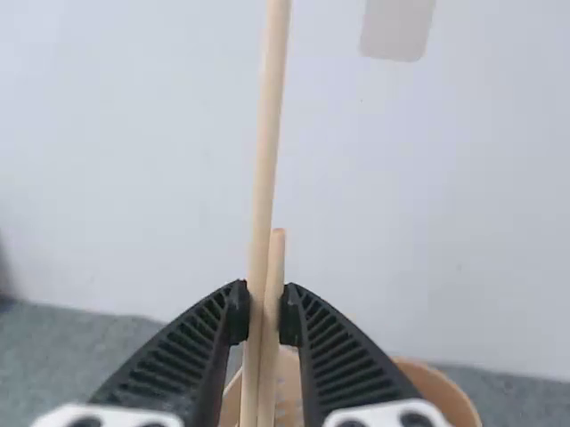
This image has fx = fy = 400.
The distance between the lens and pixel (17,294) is 56.0 centimetres.
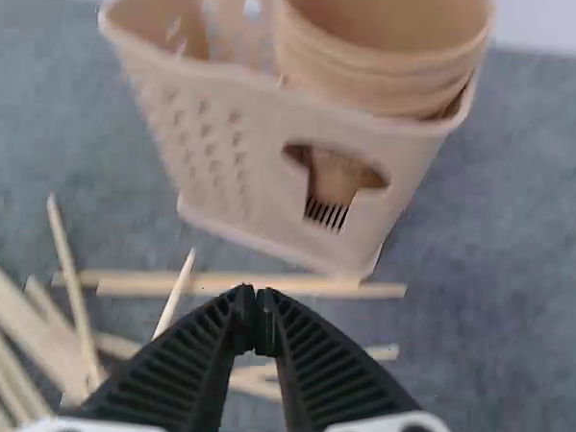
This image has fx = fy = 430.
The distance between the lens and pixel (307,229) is 26.2 centimetres.
